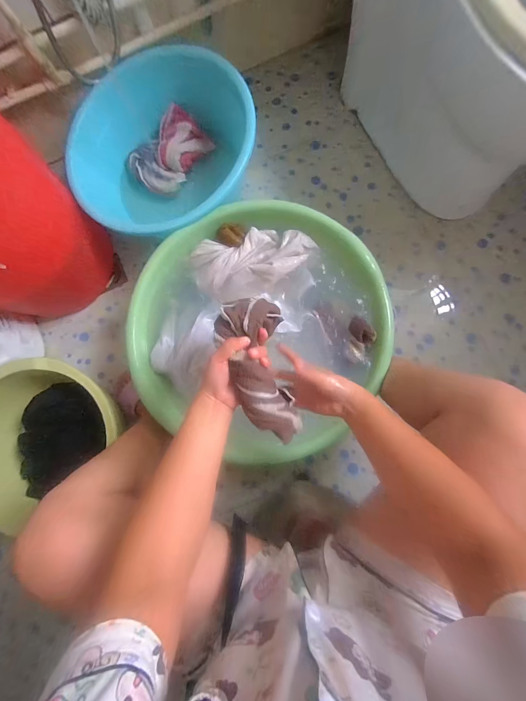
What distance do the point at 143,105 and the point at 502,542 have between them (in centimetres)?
110.2

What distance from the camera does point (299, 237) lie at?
638 mm

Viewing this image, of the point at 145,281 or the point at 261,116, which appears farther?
the point at 261,116

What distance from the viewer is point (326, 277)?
2.071ft

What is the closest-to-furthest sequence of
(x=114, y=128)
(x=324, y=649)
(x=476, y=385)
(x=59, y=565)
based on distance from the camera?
(x=324, y=649) → (x=59, y=565) → (x=476, y=385) → (x=114, y=128)

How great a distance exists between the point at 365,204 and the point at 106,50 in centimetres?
73.2

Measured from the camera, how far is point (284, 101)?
94.1cm

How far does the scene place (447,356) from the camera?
0.762 meters

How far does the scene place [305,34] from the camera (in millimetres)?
814

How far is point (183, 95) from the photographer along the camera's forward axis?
0.769 m

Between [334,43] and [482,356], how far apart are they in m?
0.991

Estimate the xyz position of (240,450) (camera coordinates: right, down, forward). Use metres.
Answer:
(-0.058, 0.261, 0.736)

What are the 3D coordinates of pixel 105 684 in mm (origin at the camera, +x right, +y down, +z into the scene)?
(-107, 228, 192)

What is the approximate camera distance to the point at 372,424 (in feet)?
1.228

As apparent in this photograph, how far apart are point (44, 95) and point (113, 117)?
0.160 meters

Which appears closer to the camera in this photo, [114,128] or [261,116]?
[114,128]

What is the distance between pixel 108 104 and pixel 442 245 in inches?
38.23

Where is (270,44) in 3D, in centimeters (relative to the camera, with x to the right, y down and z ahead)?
(2.1, -89.7, 82.9)

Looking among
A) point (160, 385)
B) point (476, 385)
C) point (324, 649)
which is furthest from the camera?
point (160, 385)

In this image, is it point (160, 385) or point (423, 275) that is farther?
point (423, 275)

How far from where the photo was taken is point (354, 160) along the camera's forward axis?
88.2 centimetres

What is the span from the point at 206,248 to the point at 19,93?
1.894 feet

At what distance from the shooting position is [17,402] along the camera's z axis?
2.656 ft
